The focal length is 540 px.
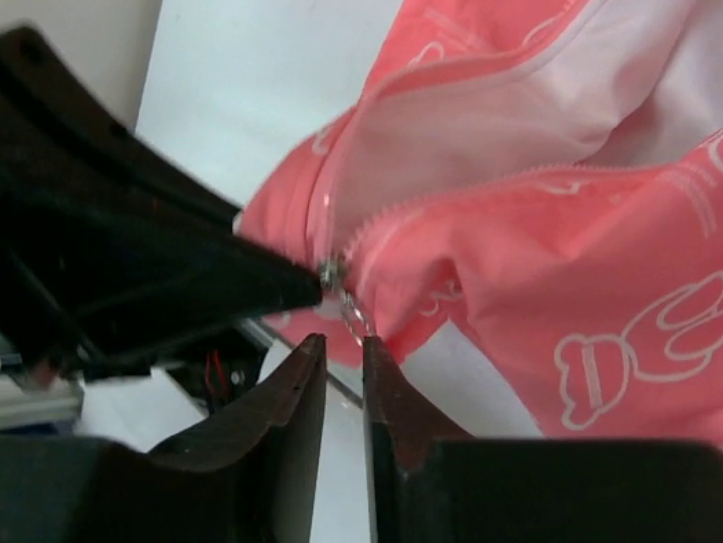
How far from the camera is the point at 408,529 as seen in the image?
4.6 cm

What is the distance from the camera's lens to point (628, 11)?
24.7 cm

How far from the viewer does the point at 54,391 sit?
732 millimetres

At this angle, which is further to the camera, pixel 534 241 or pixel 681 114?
pixel 681 114

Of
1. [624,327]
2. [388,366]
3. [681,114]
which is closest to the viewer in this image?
[388,366]

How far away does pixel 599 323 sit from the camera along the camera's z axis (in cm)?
16.8

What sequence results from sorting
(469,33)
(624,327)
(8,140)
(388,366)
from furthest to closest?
(469,33) > (624,327) > (8,140) > (388,366)

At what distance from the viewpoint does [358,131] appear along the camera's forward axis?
0.178 m

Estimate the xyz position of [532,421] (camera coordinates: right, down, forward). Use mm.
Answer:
(101, 88, 315)

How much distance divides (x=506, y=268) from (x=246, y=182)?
0.409 metres

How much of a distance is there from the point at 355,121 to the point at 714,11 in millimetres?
192

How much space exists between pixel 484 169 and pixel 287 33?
34.6 centimetres

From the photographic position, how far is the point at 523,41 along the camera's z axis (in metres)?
0.281

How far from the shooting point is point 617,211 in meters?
0.159

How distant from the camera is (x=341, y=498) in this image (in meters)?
0.418

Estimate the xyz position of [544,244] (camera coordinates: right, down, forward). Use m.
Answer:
(0.054, -0.008, 0.158)

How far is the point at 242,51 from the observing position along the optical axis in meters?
0.537

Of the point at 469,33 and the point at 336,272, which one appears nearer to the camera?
the point at 336,272

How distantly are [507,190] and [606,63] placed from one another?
0.128m

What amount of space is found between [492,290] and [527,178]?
42 mm

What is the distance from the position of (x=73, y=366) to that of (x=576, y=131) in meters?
0.231

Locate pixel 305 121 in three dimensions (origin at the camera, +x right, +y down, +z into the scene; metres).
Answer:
(-0.048, -0.129, 0.467)

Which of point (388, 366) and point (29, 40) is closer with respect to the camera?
point (388, 366)
